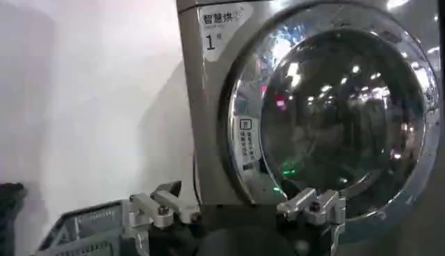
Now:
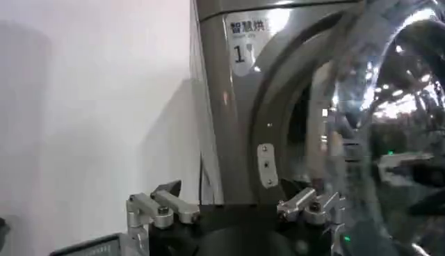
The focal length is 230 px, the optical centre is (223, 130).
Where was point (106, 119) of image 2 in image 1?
[107, 98]
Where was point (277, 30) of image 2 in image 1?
[243, 22]
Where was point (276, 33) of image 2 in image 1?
[242, 23]
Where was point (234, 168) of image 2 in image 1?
[206, 139]
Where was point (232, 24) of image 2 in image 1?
[205, 16]
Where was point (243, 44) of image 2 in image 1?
[214, 34]
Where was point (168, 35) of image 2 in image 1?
[165, 18]
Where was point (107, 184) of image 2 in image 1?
[109, 157]
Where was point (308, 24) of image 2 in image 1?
[272, 15]
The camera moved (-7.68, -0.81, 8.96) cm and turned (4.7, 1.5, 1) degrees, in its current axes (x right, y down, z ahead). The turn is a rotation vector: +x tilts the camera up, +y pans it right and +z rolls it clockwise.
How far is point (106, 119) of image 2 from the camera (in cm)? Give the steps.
In image 1: (107, 98)
Lens distortion: small
Corrected for the turn = (107, 98) rotated by (-4.7, -1.5, -1) degrees = (100, 119)
Shift in x = 100 − 106 = -6 px, too small to triangulate
Depth by eye ≈ 115.2 cm
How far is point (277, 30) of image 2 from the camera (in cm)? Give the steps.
In image 1: (243, 22)
Lens distortion: small
Corrected for the turn = (243, 22) rotated by (-4.7, -1.5, -1) degrees = (235, 44)
Shift in x = 235 − 277 = -42 px
Pixels from centre = 235 − 223 = 12 px
Depth = (focal length × move right − pixels from centre × move ahead) / shift = (230 × (-7.68) − 12 × 8.96) / (-42) = (-1766.4 − 107.52) / (-42) = -1873.92 / (-42) = 44.6 cm
